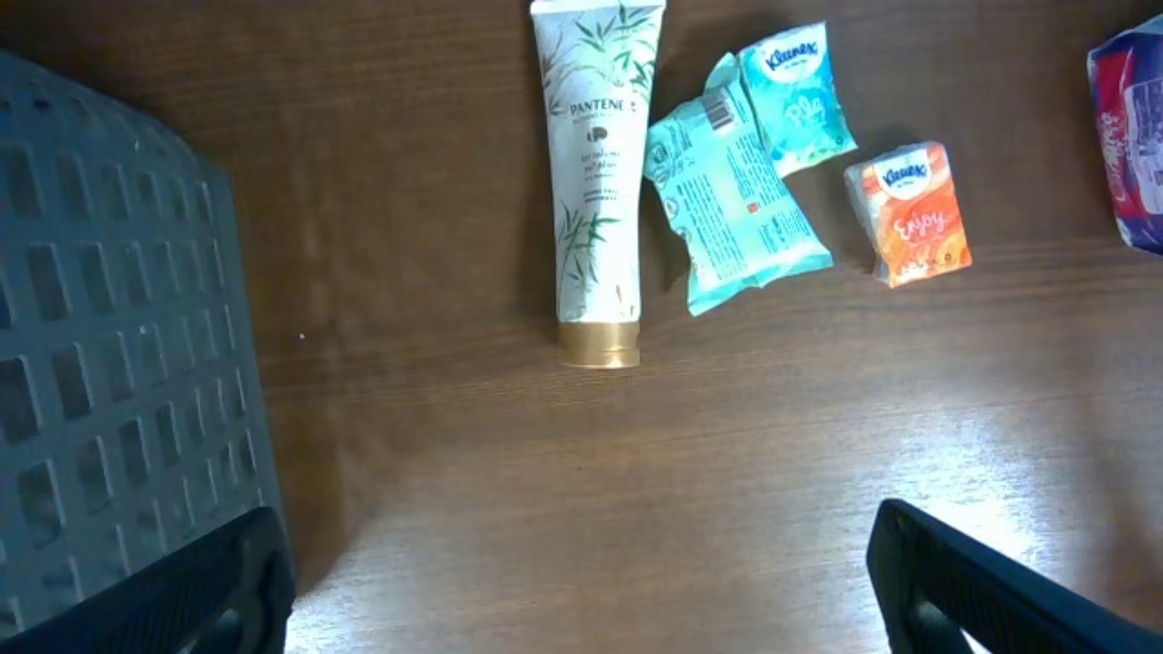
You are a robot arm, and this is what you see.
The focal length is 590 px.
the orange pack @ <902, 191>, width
about 5.3 cm

